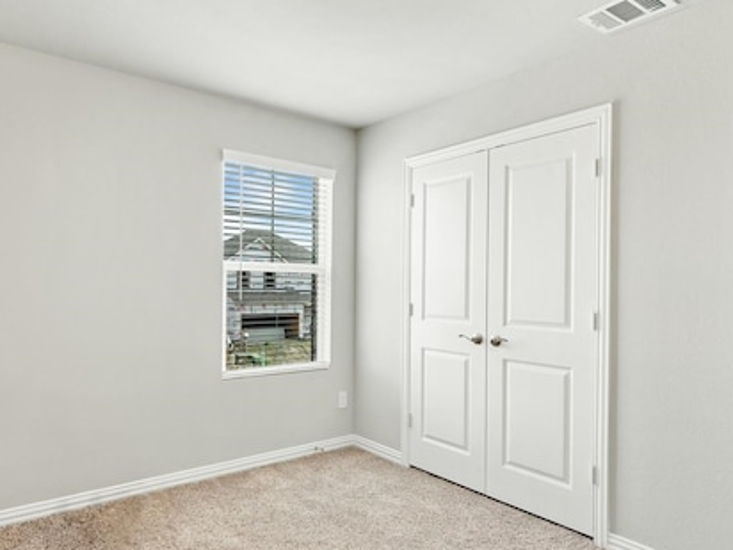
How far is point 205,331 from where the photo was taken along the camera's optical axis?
339 centimetres

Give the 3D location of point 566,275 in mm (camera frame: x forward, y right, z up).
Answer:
(2907, 1007, -3)

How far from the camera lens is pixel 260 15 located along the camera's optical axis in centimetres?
241

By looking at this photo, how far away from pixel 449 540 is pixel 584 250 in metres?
1.57

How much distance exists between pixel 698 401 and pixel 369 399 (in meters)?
2.18

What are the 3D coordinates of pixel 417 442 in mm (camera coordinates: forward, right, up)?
(3702, 325, -1121)

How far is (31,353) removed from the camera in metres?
2.70

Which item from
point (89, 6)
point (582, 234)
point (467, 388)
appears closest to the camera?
point (89, 6)

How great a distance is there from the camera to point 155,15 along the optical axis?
7.82ft

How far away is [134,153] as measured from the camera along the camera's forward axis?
121 inches

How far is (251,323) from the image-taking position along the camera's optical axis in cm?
373

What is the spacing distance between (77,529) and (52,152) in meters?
1.94

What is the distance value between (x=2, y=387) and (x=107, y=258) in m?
0.84

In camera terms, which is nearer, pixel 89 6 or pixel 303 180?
pixel 89 6

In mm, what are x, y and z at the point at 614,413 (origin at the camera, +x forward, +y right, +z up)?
(2708, 1160, -659)

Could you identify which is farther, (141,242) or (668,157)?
(141,242)

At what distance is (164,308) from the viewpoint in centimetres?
320

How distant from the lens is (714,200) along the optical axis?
2416 mm

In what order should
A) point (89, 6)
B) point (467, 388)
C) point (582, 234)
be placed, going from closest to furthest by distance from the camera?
point (89, 6), point (582, 234), point (467, 388)

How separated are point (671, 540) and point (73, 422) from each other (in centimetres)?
295

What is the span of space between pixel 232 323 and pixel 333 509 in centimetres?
137

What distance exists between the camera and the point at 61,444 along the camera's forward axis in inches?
111

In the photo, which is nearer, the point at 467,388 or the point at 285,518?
the point at 285,518
